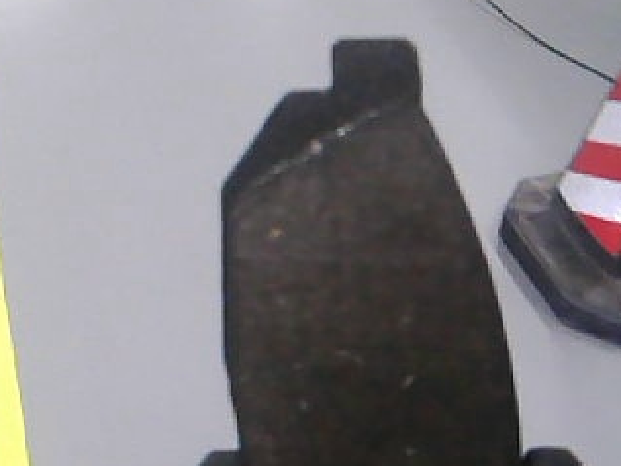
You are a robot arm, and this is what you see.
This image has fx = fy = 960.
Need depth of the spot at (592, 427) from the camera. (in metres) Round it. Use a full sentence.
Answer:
The z-distance from the camera to the spot at (592, 427) is 1.36 metres.
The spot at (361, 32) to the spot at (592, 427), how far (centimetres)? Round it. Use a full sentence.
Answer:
The distance separating the spot at (361, 32) and the spot at (592, 427) is roughly 108 centimetres.
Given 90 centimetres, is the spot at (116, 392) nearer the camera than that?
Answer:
no
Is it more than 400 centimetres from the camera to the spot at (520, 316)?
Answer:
no
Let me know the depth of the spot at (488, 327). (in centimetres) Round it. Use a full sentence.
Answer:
Measured from the camera, the spot at (488, 327) is 11 centimetres away.
